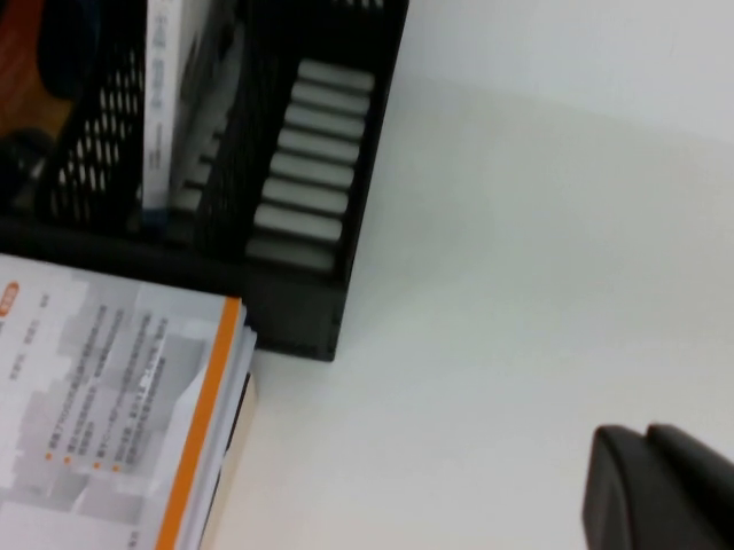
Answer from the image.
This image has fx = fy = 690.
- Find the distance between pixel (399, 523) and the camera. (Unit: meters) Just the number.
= 0.388
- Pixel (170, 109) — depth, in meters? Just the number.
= 0.346
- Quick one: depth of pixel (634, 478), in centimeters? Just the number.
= 9.5
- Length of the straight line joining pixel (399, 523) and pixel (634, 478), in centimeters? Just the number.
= 31.3
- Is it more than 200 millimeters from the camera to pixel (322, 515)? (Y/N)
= Y
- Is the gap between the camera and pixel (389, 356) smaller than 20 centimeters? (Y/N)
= N
